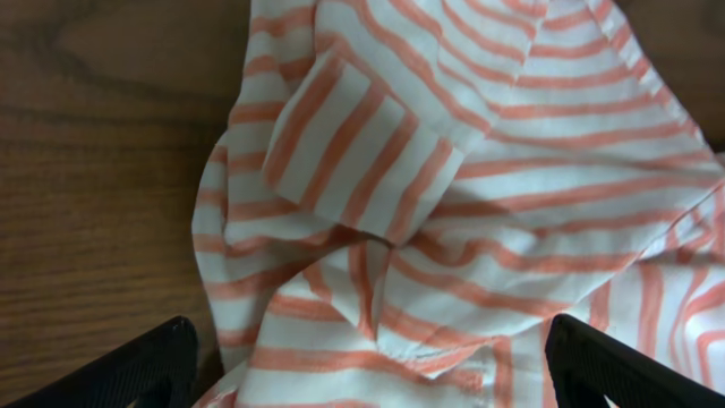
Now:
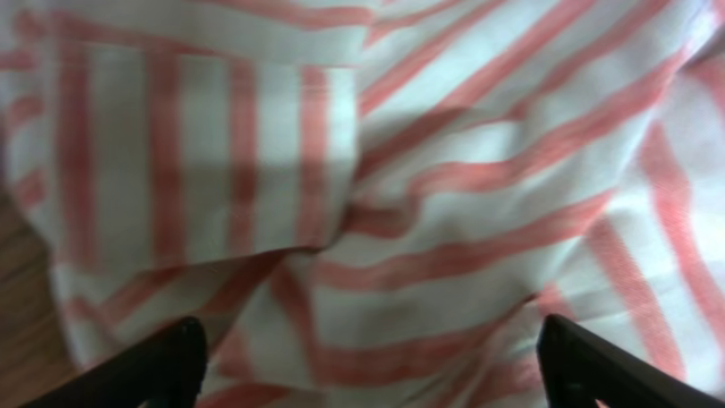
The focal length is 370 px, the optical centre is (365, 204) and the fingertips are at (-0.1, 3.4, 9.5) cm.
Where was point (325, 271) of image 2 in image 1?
[397, 261]
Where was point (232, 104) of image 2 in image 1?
[393, 139]
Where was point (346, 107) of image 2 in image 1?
[450, 174]
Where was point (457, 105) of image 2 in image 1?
[505, 207]
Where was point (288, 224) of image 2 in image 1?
[384, 223]
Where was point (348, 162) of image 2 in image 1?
[431, 206]
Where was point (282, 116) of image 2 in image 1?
[414, 160]
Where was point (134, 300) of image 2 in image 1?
[259, 213]
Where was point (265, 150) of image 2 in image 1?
[392, 175]
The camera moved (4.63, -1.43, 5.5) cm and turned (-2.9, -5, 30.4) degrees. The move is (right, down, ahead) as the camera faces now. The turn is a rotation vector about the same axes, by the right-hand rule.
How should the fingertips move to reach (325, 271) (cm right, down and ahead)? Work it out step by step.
Same point in image 1: (397, 261)
Lens distortion: small
Corrected for the turn = (397, 261) rotated by (2.9, 5, -30.4) degrees = (448, 211)
Shift in x = 448 - 325 = 123 px
Pixels from centre = 448 - 365 = 83 px
Depth = (focal length × move right - pixels from centre × move ahead) / shift = (370 × 4.63 - 83 × 5.5) / 123 = (1713.1 - 456.5) / 123 = 1256.6 / 123 = 10.2 cm
Right of the camera = (x - centre x) × depth / focal length = (325 - 365) × 10.2 / 370 = -1.1 cm
Down from the camera = (y - centre y) × depth / focal length = (271 - 204) × 10.2 / 370 = 1.8 cm
Offset = (right, down, depth) - fingertips = (-1.1, 1.8, 10.2) - (-0.1, 3.4, 9.5) = (-1.0, -1.6, 0.7) cm
Between the fingers? maybe
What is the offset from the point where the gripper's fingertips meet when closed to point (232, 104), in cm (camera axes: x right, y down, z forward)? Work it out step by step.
Same point in image 1: (393, 139)
Lens distortion: small
Corrected for the turn = (393, 139) rotated by (2.9, 5, -30.4) degrees = (382, 106)
Shift in x = 382 - 232 = 150 px
Pixels from centre = 382 - 365 = 17 px
Depth = (focal length × move right - pixels from centre × move ahead) / shift = (370 × 4.63 - 17 × 5.5) / 150 = (1713.1 - 93.5) / 150 = 1619.6 / 150 = 10.8 cm
Right of the camera = (x - centre x) × depth / focal length = (232 - 365) × 10.8 / 370 = -3.9 cm
Down from the camera = (y - centre y) × depth / focal length = (104 - 204) × 10.8 / 370 = -2.9 cm
Offset = (right, down, depth) - fingertips = (-3.9, -2.9, 10.8) - (-0.1, 3.4, 9.5) = (-3.8, -6.3, 1.3) cm
Between the fingers? no
